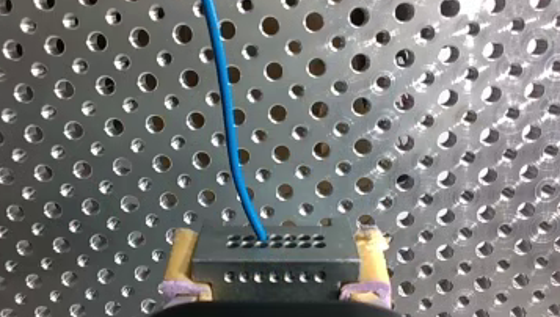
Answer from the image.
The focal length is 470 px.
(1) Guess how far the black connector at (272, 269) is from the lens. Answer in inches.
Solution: approximately 4.5 inches
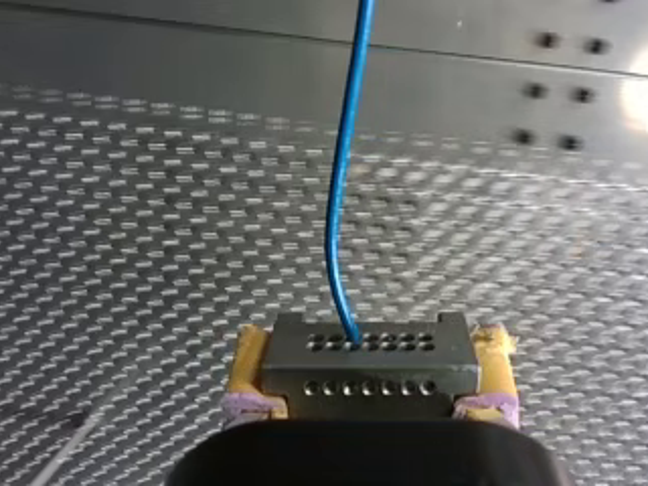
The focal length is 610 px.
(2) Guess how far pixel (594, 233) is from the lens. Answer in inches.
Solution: approximately 16.4 inches
